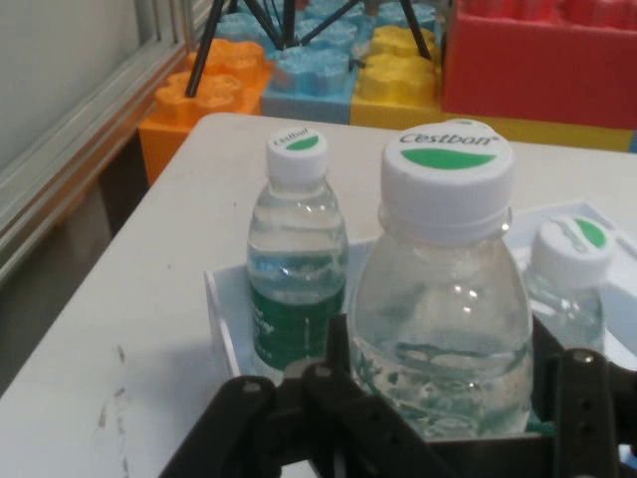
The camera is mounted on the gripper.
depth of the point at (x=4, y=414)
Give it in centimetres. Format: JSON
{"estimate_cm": 39.7}

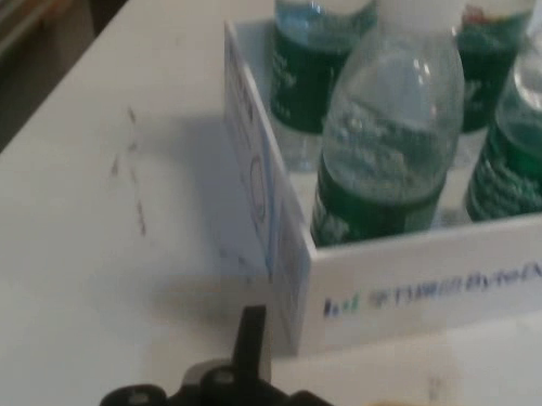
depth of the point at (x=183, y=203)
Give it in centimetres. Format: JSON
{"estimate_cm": 41.3}

